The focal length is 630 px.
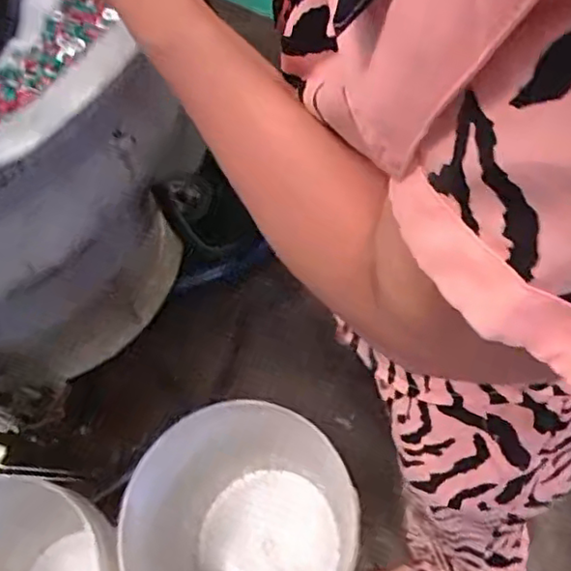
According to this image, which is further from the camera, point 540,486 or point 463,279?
point 540,486

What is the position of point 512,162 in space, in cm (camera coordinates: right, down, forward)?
(5.2, -2.8, 14.1)

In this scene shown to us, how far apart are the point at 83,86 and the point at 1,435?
2.939ft

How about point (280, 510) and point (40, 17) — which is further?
point (280, 510)

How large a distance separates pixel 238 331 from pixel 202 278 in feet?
0.697

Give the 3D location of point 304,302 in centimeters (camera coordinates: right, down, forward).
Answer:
(3.9, 3.2, 127.1)

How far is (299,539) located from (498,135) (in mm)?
1179

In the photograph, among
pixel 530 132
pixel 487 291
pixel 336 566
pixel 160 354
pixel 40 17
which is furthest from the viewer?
pixel 160 354

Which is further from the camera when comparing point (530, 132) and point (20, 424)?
point (20, 424)

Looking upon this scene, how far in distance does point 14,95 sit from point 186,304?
2.340ft

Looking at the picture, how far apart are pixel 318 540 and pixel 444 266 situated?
3.721 ft

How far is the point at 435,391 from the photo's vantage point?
43.0cm

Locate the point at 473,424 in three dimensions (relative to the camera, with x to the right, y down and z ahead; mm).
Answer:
(129, 93, 440)

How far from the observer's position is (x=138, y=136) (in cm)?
71.4

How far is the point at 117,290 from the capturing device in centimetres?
128.9

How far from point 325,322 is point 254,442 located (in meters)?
0.276

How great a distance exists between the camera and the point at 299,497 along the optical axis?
1.253 m

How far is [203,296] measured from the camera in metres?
1.399

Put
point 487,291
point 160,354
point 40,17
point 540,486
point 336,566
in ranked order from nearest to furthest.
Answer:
1. point 487,291
2. point 540,486
3. point 40,17
4. point 336,566
5. point 160,354

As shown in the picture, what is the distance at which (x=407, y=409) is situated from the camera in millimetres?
472

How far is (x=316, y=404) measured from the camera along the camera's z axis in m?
1.234

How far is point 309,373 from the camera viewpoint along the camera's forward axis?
1242 millimetres

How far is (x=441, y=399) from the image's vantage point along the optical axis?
43.3 centimetres
